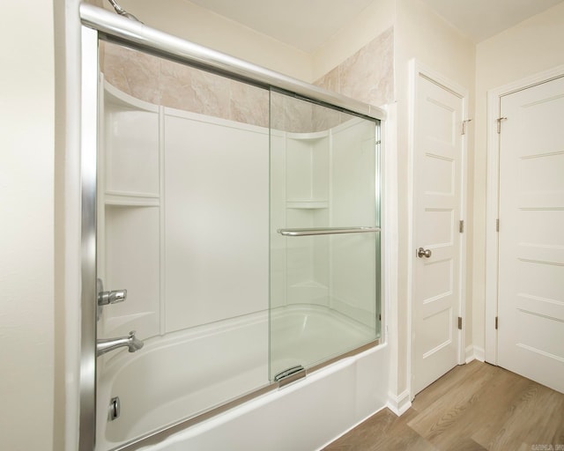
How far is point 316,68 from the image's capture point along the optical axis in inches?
72.6

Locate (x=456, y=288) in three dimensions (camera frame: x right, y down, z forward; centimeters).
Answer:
(128, 46, 162)

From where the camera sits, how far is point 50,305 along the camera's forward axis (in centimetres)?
55

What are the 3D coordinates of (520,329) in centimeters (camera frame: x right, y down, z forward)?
(165, 72, 152)

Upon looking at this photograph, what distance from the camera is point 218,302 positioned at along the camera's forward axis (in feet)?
4.95

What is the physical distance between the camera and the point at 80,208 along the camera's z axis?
2.10 ft

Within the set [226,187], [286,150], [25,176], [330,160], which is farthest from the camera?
[226,187]

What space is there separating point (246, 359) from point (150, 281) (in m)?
0.81

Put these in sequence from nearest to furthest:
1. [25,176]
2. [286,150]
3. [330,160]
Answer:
[25,176] < [286,150] < [330,160]

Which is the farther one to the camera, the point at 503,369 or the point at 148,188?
the point at 503,369

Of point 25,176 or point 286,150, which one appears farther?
point 286,150

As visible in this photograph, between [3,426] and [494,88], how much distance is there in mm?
2822

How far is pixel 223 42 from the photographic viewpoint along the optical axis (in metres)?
1.50

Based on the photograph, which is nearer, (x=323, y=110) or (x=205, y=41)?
(x=323, y=110)

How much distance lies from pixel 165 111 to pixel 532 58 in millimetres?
2366

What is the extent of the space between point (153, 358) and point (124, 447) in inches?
22.3

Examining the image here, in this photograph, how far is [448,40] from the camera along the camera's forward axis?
1491mm

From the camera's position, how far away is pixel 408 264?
133 cm

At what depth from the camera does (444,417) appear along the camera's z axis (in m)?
1.23

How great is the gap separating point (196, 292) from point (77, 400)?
82cm

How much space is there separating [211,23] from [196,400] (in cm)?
236

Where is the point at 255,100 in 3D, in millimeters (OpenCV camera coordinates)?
(-201, -933, 1643)

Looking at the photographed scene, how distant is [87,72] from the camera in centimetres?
65
